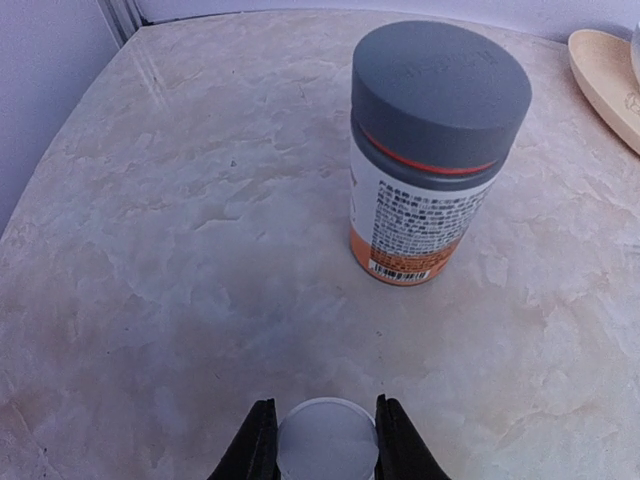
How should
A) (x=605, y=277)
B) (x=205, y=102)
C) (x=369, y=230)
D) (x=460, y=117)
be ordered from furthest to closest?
(x=205, y=102)
(x=605, y=277)
(x=369, y=230)
(x=460, y=117)

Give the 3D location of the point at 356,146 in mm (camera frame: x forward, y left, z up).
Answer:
(104, -11, 28)

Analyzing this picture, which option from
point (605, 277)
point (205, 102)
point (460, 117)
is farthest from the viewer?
point (205, 102)

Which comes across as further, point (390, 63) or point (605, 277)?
point (605, 277)

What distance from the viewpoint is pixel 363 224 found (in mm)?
135

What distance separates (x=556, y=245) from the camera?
0.565 feet

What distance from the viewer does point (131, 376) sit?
0.506ft

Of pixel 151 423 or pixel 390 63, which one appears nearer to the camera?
pixel 390 63

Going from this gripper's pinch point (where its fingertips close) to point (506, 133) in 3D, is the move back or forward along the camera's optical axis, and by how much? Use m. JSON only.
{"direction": "back", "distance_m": 0.017}

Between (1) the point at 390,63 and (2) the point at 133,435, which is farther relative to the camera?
(2) the point at 133,435

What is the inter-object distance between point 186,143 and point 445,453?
9.37 inches

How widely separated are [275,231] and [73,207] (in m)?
0.155

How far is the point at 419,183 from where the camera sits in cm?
9.4

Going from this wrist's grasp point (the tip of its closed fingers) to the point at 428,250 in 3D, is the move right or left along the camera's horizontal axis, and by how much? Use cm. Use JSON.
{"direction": "right", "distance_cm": 3.9}

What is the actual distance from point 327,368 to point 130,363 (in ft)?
0.334

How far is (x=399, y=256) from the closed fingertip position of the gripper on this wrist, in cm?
6.8

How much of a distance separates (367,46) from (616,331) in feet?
0.635

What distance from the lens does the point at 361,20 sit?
29.0 cm

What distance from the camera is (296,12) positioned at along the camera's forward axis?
1.005 ft

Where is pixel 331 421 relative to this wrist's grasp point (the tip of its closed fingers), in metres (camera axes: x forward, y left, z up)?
(-0.008, -0.002, 0.002)

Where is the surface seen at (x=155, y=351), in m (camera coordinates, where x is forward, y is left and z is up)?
(0.160, 0.084, -0.056)

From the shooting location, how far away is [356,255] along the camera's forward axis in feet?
0.558

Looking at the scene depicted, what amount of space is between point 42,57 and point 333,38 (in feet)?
0.992

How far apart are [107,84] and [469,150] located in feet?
1.121

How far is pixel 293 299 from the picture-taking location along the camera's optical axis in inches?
6.68

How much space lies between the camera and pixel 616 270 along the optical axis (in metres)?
0.161

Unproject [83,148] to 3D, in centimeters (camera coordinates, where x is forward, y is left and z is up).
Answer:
(23.8, 19.5, 7.5)
